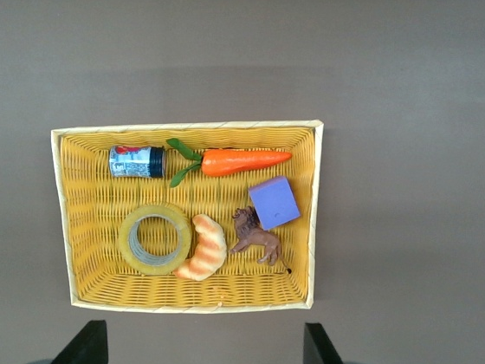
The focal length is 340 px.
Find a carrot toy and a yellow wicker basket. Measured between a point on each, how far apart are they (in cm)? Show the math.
Carrot toy: pixel (217, 163), depth ≈ 51.2 cm
Yellow wicker basket: pixel (96, 200), depth ≈ 55.6 cm
Difference across the image ≈ 21.1 cm
Depth difference = 55.6 - 51.2 = 4.4 cm
Straight-line distance = sqrt(difference across the image^2 + depth difference^2) = sqrt(21.1^2 + 4.4^2) = 21.6 cm
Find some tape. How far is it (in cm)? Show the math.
Location: (148, 263)
Edges: (119, 238), (190, 238)
Apparent size = 190 - 119 = 71 px
Actual size ≈ 11.0 cm
Distance = focal length * actual size / apparent size = 340 * 11.0 / 71 = 52.7 cm
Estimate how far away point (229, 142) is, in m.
0.517
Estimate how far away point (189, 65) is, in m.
0.521
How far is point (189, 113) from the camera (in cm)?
53.3
